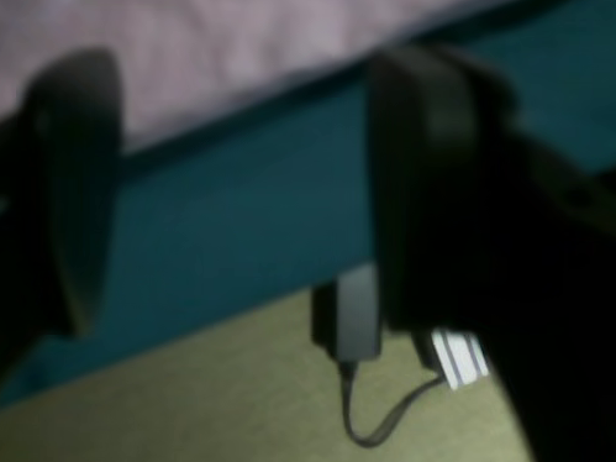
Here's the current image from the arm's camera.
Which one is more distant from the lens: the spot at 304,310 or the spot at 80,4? the spot at 304,310
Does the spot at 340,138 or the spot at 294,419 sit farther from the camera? the spot at 294,419
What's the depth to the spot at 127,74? 0.155 m
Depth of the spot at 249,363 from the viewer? 1.018 m
